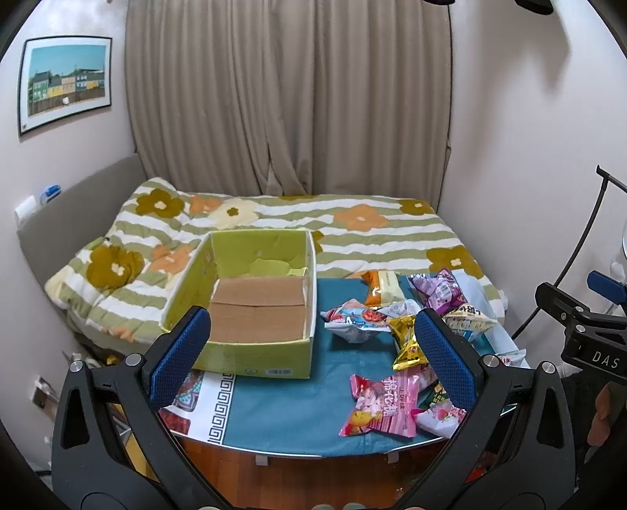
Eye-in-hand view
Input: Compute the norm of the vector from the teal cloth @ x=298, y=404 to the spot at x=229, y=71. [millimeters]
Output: 1557 millimetres
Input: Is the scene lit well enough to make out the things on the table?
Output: Yes, bright and clear
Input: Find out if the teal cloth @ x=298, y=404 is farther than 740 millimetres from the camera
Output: no
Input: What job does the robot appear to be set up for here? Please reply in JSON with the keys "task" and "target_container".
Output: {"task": "packing snack bags", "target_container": "open yellow-green box"}
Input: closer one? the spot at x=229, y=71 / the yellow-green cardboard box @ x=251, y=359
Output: The yellow-green cardboard box @ x=251, y=359 is nearer the lens.
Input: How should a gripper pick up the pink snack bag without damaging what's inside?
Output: Gently, by its crimped edge
